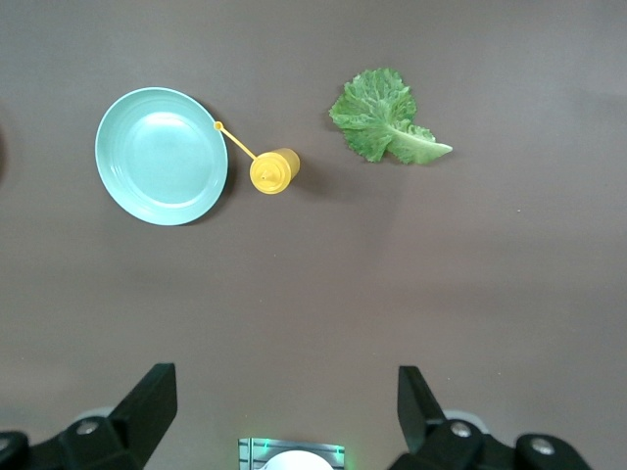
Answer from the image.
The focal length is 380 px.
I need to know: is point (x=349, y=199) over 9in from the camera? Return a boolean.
true
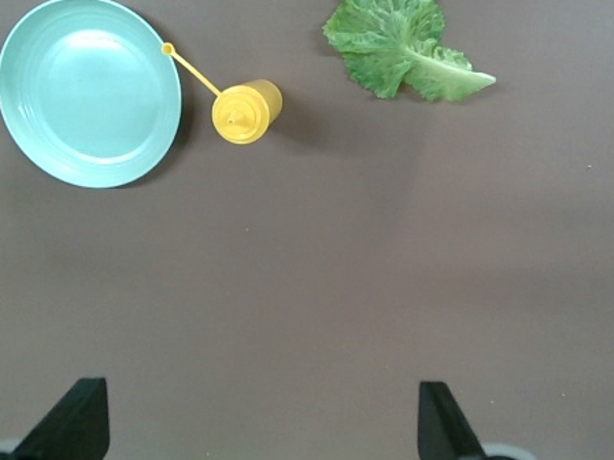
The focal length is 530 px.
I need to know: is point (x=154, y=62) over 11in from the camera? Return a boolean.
true
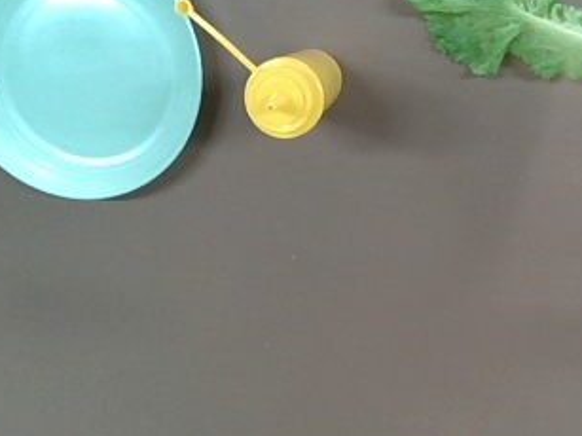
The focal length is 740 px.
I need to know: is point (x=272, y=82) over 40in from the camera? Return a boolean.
false
